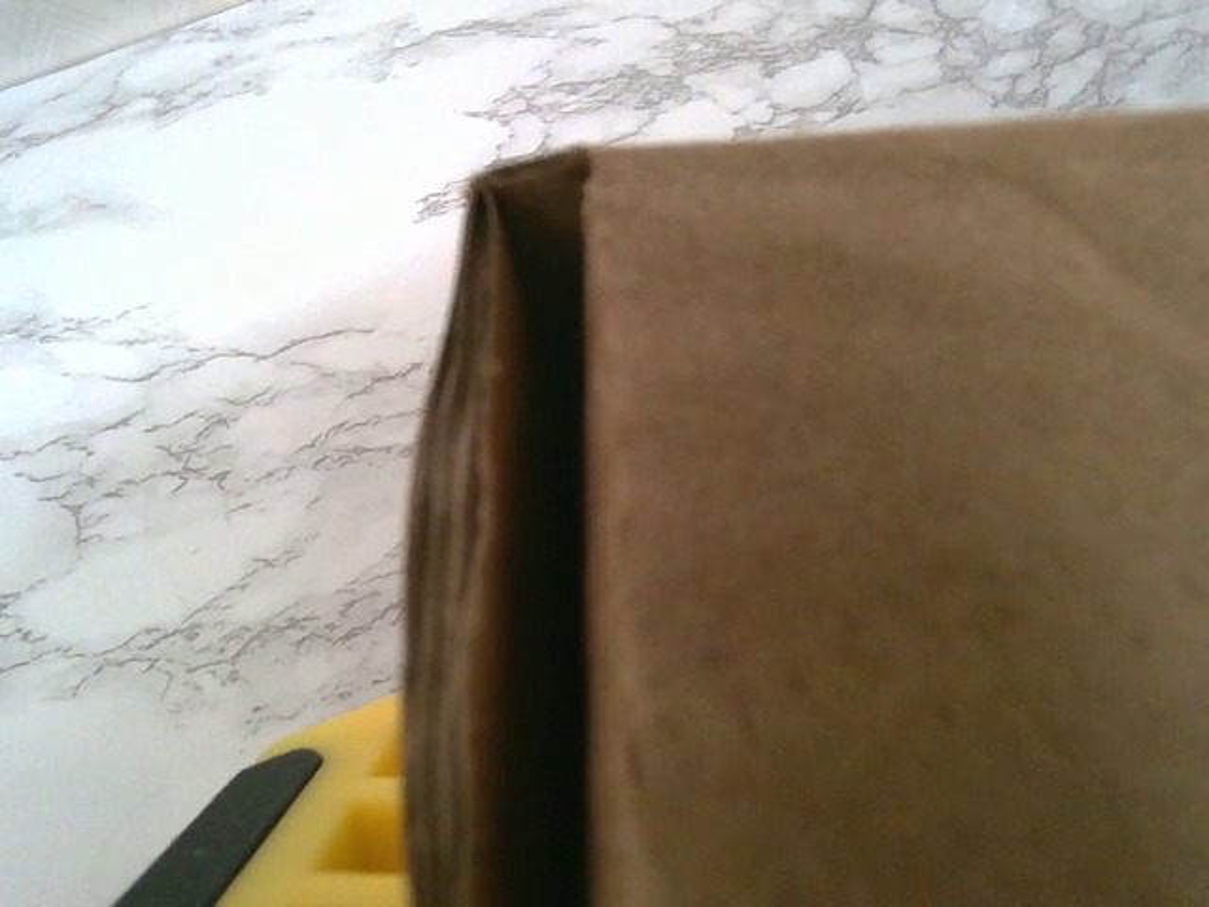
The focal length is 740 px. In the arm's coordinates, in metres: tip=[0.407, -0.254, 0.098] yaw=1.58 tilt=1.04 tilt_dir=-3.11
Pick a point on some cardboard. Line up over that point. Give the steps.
Cardboard: at (807, 581)
Spot straight below the gripper: (609, 681)
Offset right in the image ≈ 0.016 m
Offset up in the image ≈ -0.004 m
Image right, in the arm's axes = (cos(yaw), sin(yaw)) = (cos(1.58), sin(1.58)) = (-0.009, 1.000)
Image up, in the arm's axes = (-sin(yaw), cos(yaw)) = (-1.000, -0.009)
Move = offset right × image right + offset up × image up = 0.016 × (-0.009, 1.000) + (-0.004) × (-1.000, -0.009) = (0.004, 0.016) m
Target = tip + move = (0.407, -0.254) + (0.004, 0.016) = (0.411, -0.238) m
Distance to move = √(0.004² + 0.016²) = 0.016 m
Already lined up (within 0.02 m)? 0.016 < 0.02, so yes
